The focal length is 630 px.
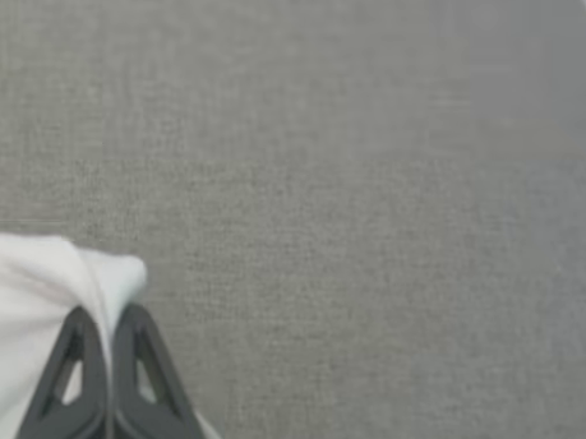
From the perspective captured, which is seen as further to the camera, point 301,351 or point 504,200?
point 504,200

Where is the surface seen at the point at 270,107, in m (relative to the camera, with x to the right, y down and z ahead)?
(-0.011, -0.048, 0.283)

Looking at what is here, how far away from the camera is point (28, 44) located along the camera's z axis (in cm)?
26.2

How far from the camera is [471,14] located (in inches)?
14.13

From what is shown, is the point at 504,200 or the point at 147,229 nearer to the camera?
the point at 147,229

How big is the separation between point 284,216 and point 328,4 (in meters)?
0.125

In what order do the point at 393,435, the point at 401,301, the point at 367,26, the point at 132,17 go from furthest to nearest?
the point at 367,26 → the point at 132,17 → the point at 401,301 → the point at 393,435

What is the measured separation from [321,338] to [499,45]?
0.191 metres

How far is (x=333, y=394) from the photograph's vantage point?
22.8 cm

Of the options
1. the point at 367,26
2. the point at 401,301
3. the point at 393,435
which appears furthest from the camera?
the point at 367,26

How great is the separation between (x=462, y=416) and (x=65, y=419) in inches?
7.70

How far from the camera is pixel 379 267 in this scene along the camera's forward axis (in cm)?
26.0

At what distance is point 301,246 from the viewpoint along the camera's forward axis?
253 mm

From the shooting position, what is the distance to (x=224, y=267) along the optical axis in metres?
0.238

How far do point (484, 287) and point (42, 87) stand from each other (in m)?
0.195

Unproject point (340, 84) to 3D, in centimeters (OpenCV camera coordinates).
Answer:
(1.9, -5.9, 30.2)

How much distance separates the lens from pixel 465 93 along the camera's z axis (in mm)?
324

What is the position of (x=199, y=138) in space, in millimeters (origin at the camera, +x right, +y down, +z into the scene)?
(-38, -34, 264)

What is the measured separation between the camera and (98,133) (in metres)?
0.249

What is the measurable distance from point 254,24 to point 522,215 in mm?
142

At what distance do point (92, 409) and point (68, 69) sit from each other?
0.219m

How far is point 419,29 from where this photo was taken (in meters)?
0.339

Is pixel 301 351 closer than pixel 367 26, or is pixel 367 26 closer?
pixel 301 351
